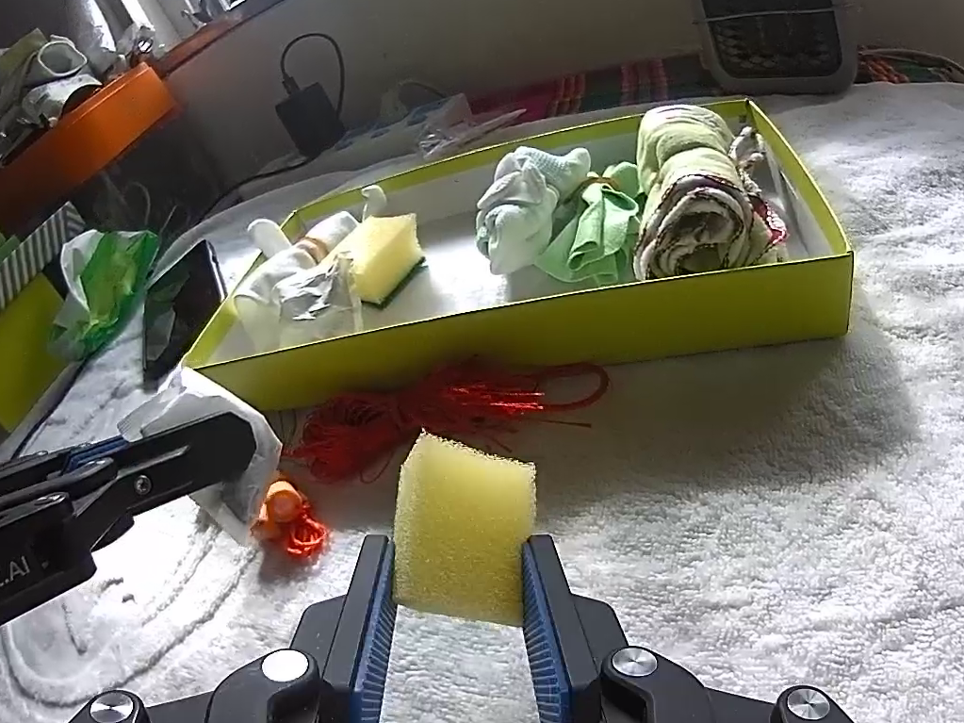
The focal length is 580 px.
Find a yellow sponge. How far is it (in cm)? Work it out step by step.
Location: (463, 518)
Edges: (451, 616), (474, 450)
Size in the image = sqrt((474 - 451)**2 + (616 - 450)**2) = 168 px
Physical size ~ 3.5 cm
Depth = focal length * physical size / size in the image = 580 * 3.5 / 168 = 12.1 cm
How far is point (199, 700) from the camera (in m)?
0.07
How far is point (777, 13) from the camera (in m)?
0.27
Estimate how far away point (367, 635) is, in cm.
8.9
